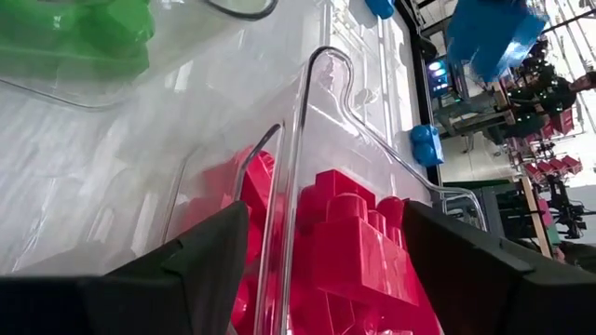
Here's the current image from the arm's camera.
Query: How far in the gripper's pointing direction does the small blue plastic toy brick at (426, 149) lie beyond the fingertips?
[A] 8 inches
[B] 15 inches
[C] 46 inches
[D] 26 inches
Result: [B]
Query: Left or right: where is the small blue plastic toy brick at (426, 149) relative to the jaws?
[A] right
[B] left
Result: [A]
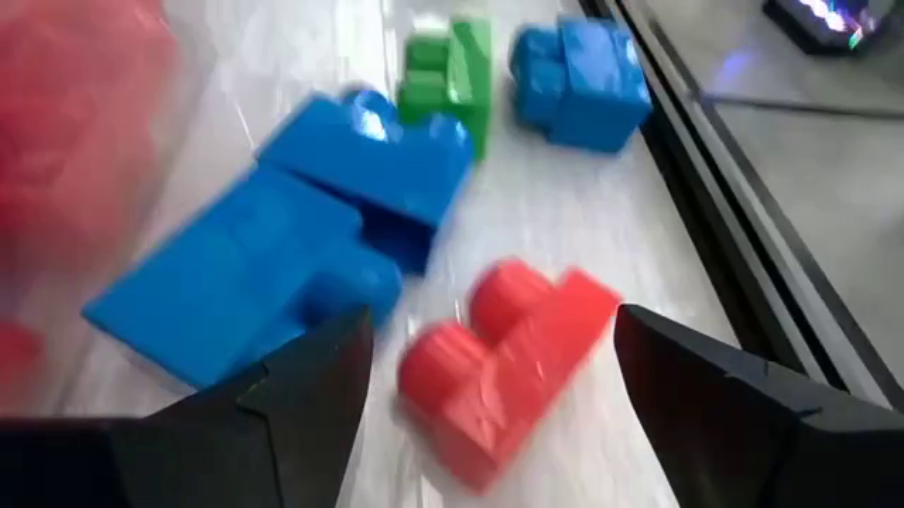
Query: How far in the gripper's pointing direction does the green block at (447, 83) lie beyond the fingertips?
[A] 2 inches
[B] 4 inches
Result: [B]
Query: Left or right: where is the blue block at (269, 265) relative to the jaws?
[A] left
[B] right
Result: [A]
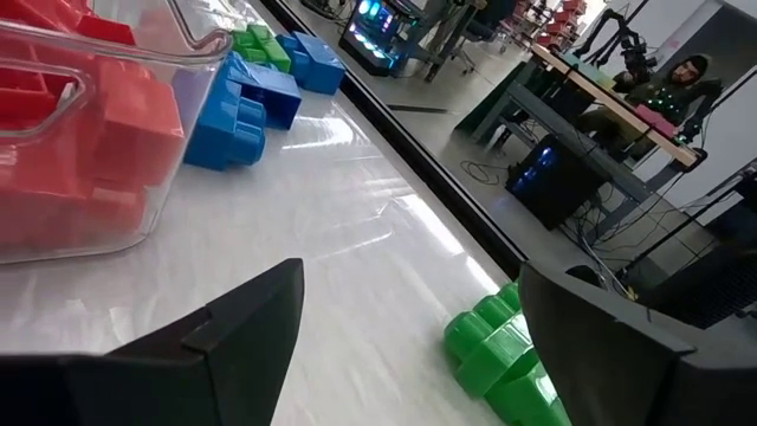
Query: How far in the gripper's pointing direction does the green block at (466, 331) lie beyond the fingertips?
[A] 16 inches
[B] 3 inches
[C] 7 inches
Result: [B]
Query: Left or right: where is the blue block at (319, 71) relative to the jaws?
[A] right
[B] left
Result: [B]
